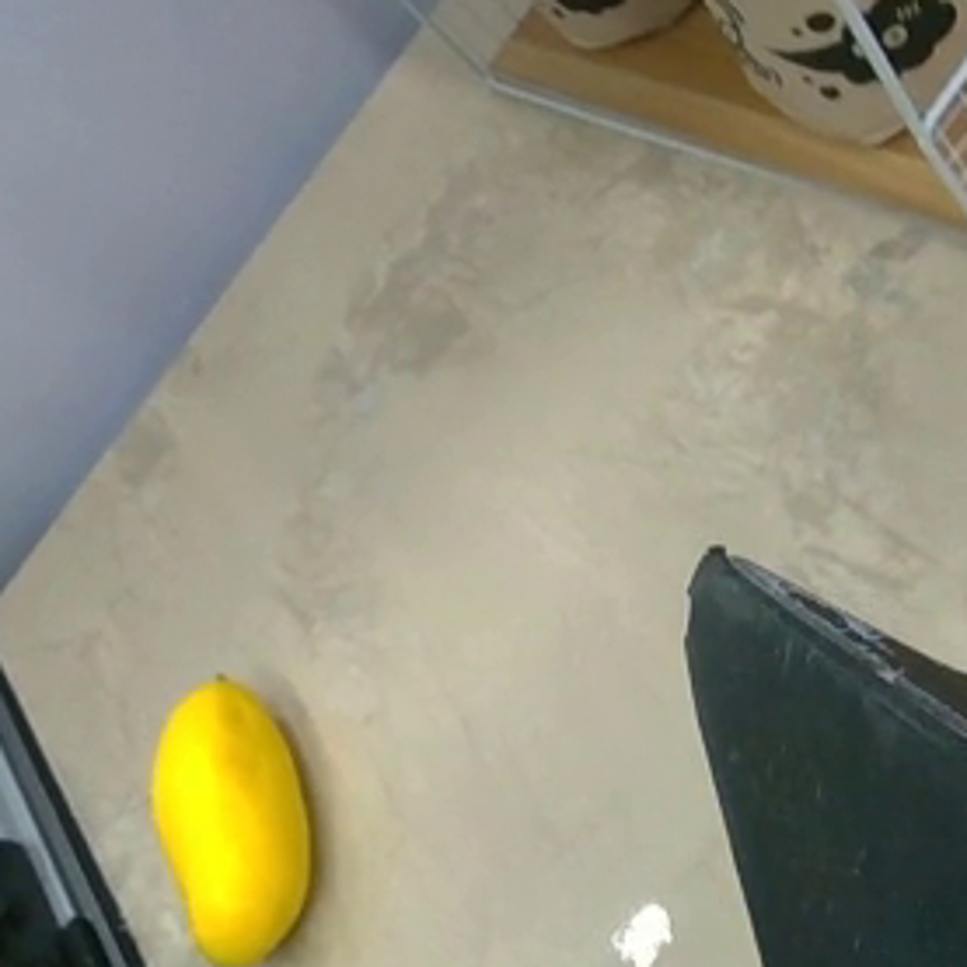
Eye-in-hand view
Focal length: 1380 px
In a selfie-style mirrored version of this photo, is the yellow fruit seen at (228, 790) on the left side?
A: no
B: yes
A: no
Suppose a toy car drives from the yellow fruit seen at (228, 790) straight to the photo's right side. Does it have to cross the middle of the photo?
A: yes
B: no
A: yes
